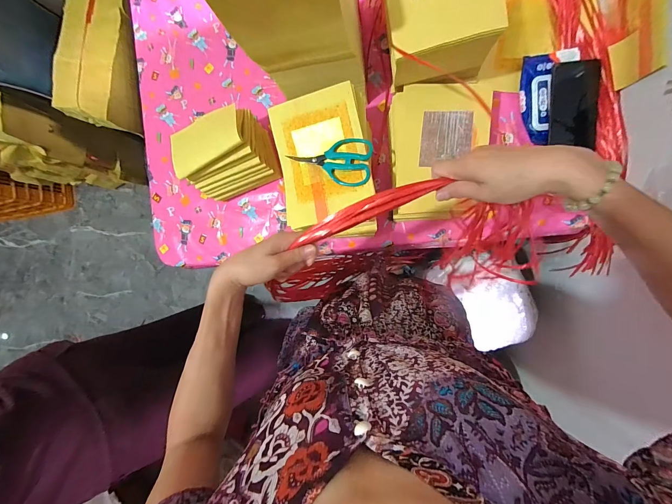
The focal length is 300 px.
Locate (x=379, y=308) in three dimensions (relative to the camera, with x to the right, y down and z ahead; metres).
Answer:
(0.067, 0.087, 0.461)

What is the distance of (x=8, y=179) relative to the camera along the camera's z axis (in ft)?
4.266

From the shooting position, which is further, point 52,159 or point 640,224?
point 52,159

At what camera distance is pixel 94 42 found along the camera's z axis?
0.889 m

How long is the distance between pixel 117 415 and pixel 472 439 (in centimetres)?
69.4

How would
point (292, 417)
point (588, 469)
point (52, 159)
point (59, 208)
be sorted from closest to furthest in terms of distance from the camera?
point (588, 469) → point (292, 417) → point (52, 159) → point (59, 208)

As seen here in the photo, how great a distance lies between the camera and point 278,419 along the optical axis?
0.773ft

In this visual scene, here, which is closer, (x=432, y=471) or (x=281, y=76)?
(x=432, y=471)

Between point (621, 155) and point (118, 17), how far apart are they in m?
1.310

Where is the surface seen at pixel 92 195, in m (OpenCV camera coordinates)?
(-1.295, -0.298, 1.603)

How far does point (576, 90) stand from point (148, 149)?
970 millimetres

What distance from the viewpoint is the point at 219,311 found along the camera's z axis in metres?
0.374

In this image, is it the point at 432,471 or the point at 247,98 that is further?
the point at 247,98

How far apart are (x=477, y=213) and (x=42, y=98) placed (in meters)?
1.435

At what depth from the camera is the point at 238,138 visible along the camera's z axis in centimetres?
54.5

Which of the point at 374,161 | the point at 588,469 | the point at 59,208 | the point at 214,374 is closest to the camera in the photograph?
the point at 588,469

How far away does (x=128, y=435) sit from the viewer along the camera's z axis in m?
0.610

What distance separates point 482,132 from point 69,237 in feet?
6.682

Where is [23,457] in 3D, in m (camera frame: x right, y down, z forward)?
(-0.552, 0.362, 0.534)

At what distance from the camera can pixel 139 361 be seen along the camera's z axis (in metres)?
0.809

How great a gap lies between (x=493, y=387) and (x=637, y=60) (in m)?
0.634

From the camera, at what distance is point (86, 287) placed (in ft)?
5.595

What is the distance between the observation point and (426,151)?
569 mm
